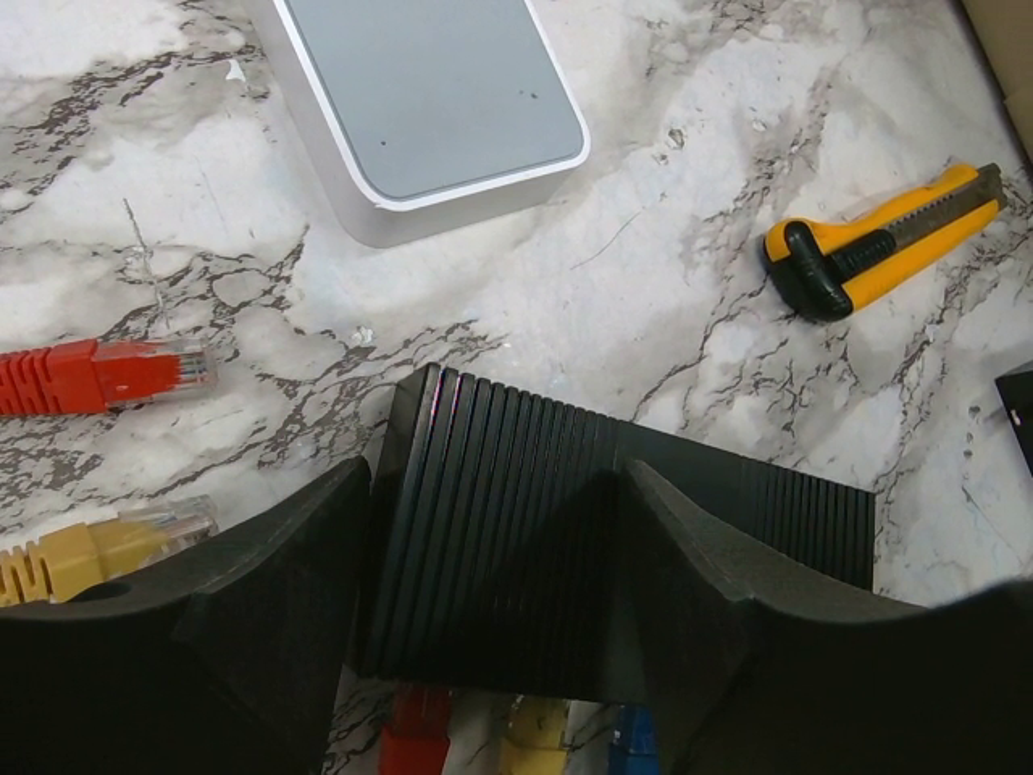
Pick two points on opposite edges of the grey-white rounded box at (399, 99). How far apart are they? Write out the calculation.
True size ~ 7.2 cm
Endpoints: (304, 140), (546, 38)
Size in pixels = sqrt((546 - 304)**2 + (140 - 38)**2) = 263 px
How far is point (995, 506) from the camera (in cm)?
25.1
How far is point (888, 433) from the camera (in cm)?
23.3
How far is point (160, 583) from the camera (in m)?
0.078
